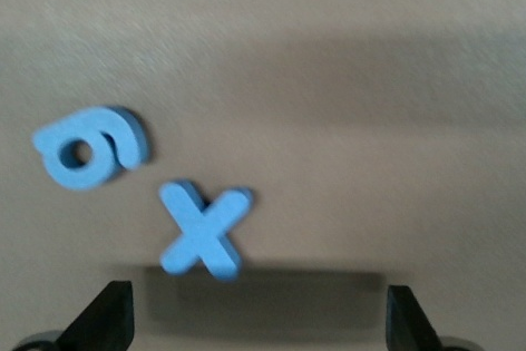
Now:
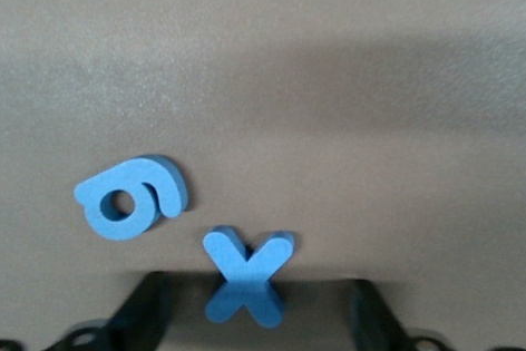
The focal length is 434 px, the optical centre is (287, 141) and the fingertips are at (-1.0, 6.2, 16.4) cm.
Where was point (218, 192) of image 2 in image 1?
[180, 148]
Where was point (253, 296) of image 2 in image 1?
[207, 247]
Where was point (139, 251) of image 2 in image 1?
[99, 202]
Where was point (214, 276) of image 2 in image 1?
[172, 231]
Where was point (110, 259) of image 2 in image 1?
[70, 209]
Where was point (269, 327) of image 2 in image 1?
[223, 280]
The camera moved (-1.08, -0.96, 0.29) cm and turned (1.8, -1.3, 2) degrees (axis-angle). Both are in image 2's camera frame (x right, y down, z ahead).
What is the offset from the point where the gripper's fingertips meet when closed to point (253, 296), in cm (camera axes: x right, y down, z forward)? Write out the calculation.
Same point in image 1: (207, 247)
Lens distortion: small
With the camera's turn undone = (207, 247) rotated by (-1.8, 1.3, -2) degrees = (221, 264)
Parallax in x = 221 - 253 = -32 px
Pixels from centre = 221 - 287 = -66 px
Depth = (focal length · move right - pixels from centre · move ahead) / parallax = (434 · (-1.08) - (-66) · 0.29) / (-32) = (-468.72 - (-19.14)) / (-32) = -449.58 / (-32) = 14.0 cm
Right of the camera = (x - centre x) · depth / focal length = (253 - 287) · 14.0 / 434 = -1.1 cm
Down from the camera = (y - centre y) · depth / focal length = (296 - 141) · 14.0 / 434 = 5.0 cm
Offset = (right, down, depth) - fingertips = (-1.1, 5.0, 14.0) - (-1.0, 6.2, 16.4) = (-0.1, -1.2, -2.4) cm
Between the fingers? maybe
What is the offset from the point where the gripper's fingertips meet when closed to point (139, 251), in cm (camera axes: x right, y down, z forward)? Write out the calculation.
Same point in image 1: (99, 202)
Lens distortion: small
With the camera's turn undone = (99, 202) rotated by (-1.8, 1.3, -2) degrees = (112, 222)
Parallax in y = 222 - 251 = -29 px
Pixels from centre = 222 - 141 = 81 px
Depth = (focal length · move down - pixels from centre · move ahead) / parallax = (434 · (-0.96) - 81 · 0.29) / (-29) = (-416.64 - 23.49) / (-29) = -440.13 / (-29) = 15.2 cm
Right of the camera = (x - centre x) · depth / focal length = (139 - 287) · 15.2 / 434 = -5.2 cm
Down from the camera = (y - centre y) · depth / focal length = (251 - 141) · 15.2 / 434 = 3.9 cm
Offset = (right, down, depth) - fingertips = (-5.2, 3.9, 15.2) - (-1.0, 6.2, 16.4) = (-4.2, -2.3, -1.2) cm
Between the fingers? no
